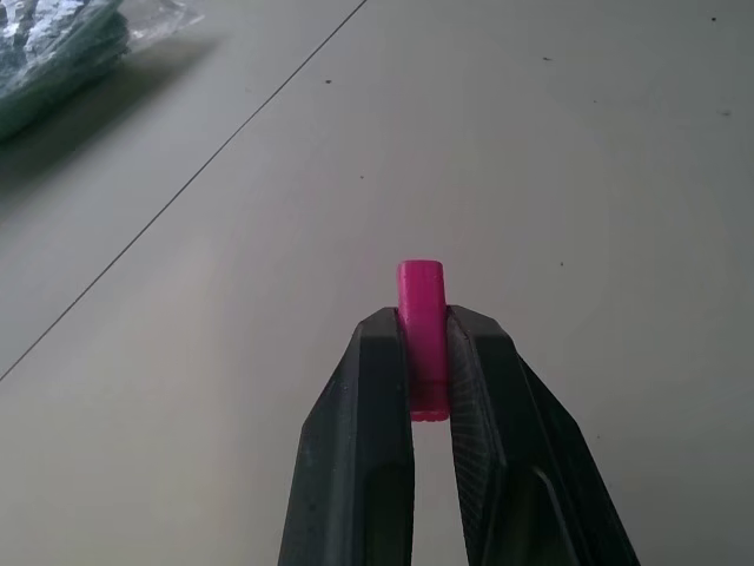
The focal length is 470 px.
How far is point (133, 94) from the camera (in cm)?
26.0
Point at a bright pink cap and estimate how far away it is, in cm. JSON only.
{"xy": [420, 277], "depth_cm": 9.7}
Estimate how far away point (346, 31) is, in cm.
27.6
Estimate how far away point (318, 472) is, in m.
0.061
